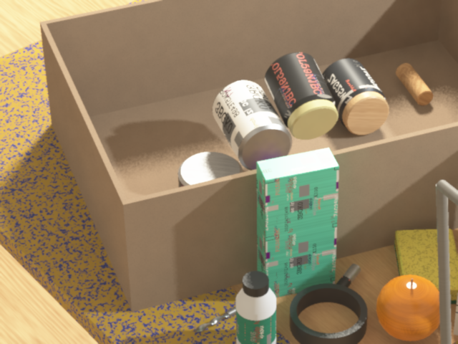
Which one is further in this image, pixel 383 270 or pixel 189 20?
pixel 189 20

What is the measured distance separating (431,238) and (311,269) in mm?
164

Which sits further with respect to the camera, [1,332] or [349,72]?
[1,332]

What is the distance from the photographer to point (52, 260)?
74.57 inches

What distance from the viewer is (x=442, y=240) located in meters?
1.569

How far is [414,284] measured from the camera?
68.57 inches

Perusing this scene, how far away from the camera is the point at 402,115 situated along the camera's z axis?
83.03 inches

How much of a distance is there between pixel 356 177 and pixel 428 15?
49.1 cm

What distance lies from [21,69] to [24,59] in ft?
0.090

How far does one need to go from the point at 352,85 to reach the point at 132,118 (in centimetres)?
31.4

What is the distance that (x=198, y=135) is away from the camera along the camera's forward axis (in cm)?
208.2

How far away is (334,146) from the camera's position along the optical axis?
2.058m

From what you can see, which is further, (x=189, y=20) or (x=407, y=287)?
(x=189, y=20)

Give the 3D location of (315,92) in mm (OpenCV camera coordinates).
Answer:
(110, -100, 1915)

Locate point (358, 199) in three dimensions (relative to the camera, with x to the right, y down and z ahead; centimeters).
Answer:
(15.7, 3.4, 183.4)

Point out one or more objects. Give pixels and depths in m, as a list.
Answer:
- jar (301,95): 1.914 m
- bottle (255,310): 1.712 m

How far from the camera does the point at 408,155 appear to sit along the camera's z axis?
1.817 m

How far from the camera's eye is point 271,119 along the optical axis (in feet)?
6.288
